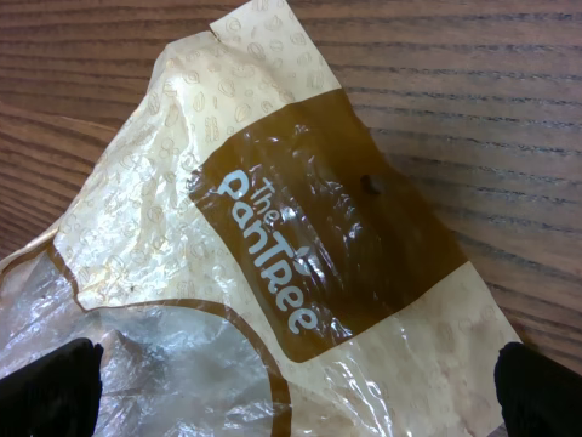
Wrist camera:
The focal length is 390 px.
From the camera, how far is the spot at pixel column 325, row 174 (m)? Return JSON.
Answer:
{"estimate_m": 0.120}
Is the spot at pixel column 421, row 415 or is the spot at pixel column 558, row 370 the farther one from the camera? Return JSON.
Answer:
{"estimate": "spot at pixel column 421, row 415"}
what is distance of the spot at pixel column 292, row 374 to the camera
(in m) Return JSON.
Answer:
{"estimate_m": 0.128}
distance camera the spot at pixel column 135, row 299
(in m) Return JSON.
Answer:
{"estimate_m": 0.132}
